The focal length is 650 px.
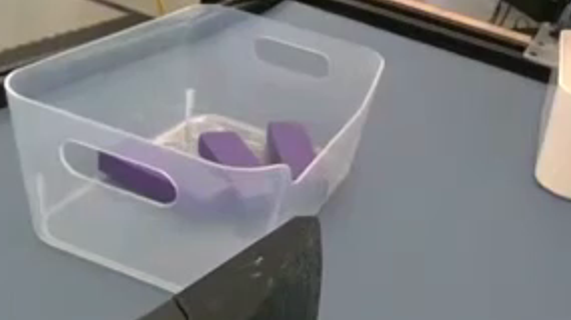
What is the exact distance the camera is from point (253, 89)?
47.2cm

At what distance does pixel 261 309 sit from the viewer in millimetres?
76

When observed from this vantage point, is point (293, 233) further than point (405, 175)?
No

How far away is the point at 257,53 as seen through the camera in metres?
0.47

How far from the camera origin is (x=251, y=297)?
7.7cm

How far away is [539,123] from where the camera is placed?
576 millimetres

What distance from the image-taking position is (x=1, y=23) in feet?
9.65

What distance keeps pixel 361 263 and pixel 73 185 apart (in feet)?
0.51

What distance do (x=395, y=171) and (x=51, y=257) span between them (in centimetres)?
22.9

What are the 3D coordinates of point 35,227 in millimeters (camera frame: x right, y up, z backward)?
(-120, -33, -345)

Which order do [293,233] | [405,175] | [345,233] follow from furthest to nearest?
[405,175] > [345,233] > [293,233]

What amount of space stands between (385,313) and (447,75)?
1.249ft

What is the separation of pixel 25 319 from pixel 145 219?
0.07 m

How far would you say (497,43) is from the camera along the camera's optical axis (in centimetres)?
73.3

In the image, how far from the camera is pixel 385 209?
0.42 m

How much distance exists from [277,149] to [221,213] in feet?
0.50

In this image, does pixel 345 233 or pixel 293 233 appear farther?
pixel 345 233

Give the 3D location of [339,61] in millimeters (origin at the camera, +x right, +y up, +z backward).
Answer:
(38, 68, -442)

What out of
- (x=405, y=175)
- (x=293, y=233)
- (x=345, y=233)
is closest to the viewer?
(x=293, y=233)

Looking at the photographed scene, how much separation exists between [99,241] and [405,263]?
0.16m

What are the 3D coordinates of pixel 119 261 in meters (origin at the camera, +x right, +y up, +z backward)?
(-0.078, -0.048, -0.332)

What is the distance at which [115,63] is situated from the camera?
1.294 ft
